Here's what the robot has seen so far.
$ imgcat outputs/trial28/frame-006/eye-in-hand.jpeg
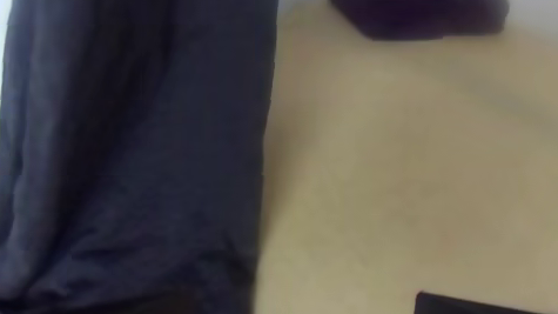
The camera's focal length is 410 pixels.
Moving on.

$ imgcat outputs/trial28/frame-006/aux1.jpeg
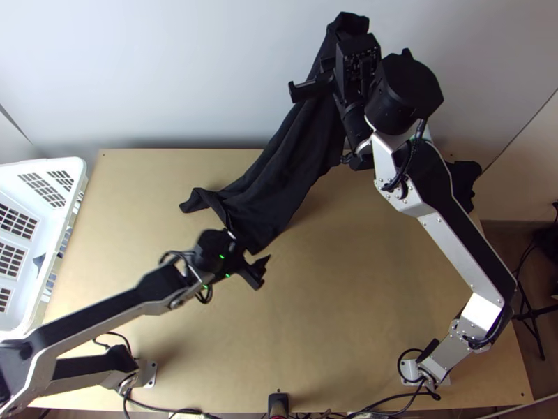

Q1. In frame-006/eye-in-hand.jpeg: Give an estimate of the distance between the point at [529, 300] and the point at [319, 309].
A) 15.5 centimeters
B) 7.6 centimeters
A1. A

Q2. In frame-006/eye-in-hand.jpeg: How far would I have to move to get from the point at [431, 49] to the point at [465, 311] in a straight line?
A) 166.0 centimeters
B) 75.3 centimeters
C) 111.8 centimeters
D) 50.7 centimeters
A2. D

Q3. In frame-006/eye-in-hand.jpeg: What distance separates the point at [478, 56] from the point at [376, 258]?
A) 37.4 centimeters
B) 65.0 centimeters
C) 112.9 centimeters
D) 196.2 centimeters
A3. A

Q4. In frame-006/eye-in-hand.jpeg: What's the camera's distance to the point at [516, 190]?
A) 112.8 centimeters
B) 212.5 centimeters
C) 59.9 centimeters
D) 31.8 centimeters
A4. D

